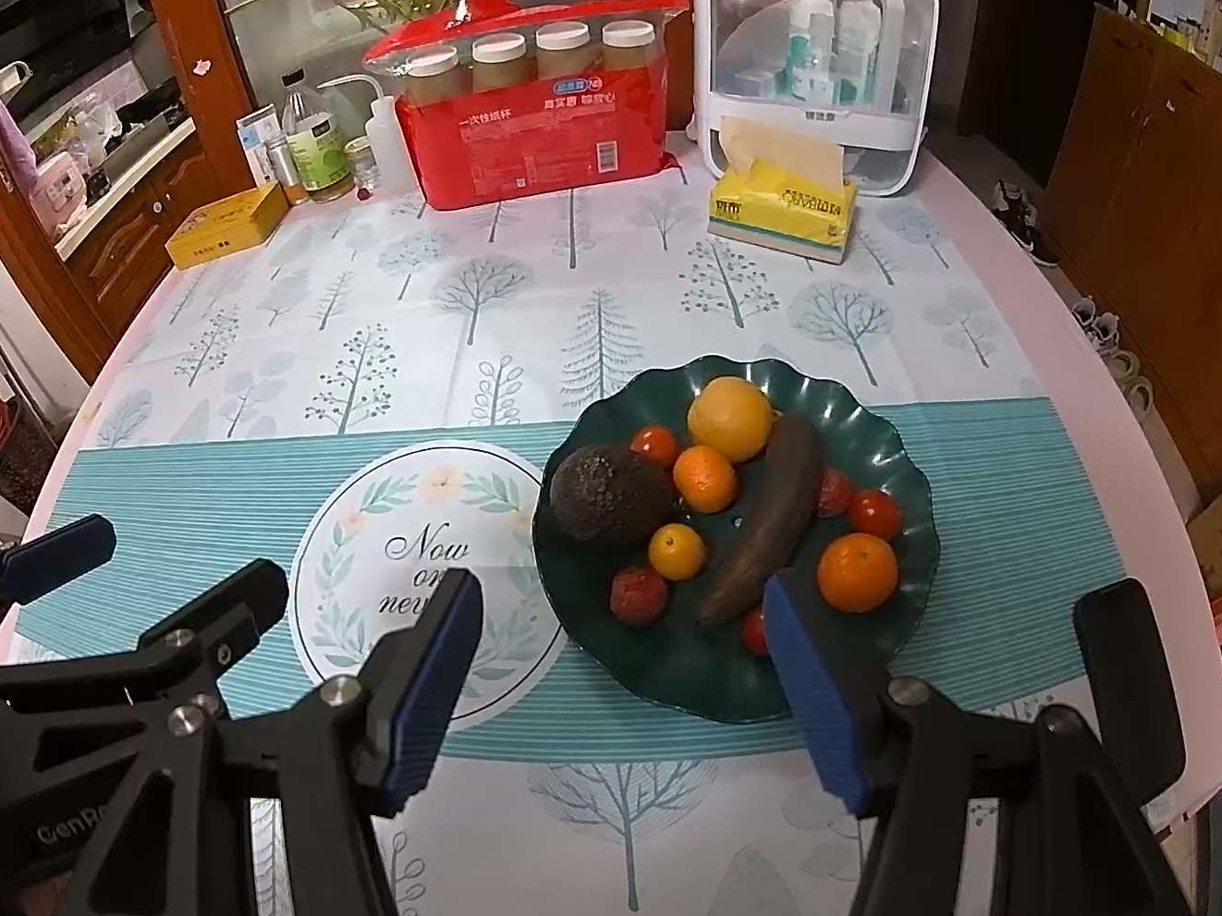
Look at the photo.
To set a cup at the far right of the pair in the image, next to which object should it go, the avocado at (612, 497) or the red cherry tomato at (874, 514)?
The red cherry tomato.

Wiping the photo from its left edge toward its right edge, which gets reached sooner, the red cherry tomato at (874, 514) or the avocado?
The avocado.

